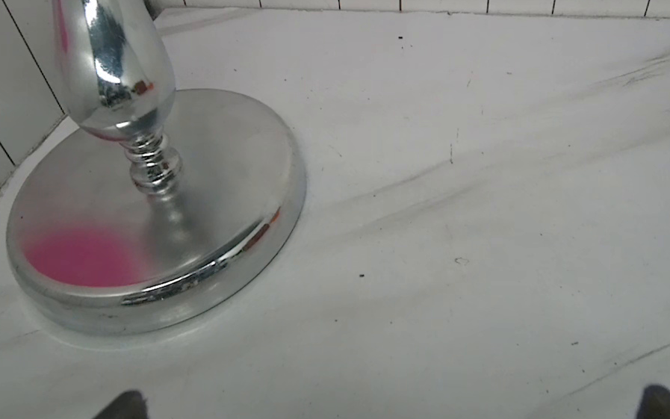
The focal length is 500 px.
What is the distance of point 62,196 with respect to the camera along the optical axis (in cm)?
28.7

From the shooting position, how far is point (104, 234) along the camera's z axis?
0.858 feet

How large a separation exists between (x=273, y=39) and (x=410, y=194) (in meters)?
0.196

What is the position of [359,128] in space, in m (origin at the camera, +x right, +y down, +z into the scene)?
(0.017, -0.049, 0.311)

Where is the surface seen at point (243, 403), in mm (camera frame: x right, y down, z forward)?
(-35, 69, 214)

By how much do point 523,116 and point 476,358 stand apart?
153 mm

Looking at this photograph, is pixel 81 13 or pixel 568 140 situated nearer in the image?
pixel 81 13

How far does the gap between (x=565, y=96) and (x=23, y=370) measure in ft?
1.047

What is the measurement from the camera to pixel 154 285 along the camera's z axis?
0.784 feet

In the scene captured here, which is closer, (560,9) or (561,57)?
(561,57)

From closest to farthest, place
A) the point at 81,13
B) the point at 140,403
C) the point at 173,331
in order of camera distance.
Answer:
the point at 140,403 → the point at 81,13 → the point at 173,331

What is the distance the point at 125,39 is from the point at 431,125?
177 millimetres

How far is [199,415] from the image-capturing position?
8.38 inches

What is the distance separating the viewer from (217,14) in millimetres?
435

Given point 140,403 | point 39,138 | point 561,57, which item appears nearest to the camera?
point 140,403

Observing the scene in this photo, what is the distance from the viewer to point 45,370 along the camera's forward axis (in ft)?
0.772

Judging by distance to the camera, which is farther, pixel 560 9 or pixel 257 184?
pixel 560 9

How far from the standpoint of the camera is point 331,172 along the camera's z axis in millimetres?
289

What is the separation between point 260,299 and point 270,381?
0.036m

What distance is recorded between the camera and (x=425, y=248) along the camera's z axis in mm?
250

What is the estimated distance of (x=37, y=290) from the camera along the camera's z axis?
25.1 centimetres

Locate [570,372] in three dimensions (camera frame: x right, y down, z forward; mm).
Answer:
(94, 59, 206)

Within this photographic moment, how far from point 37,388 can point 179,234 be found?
0.256 ft
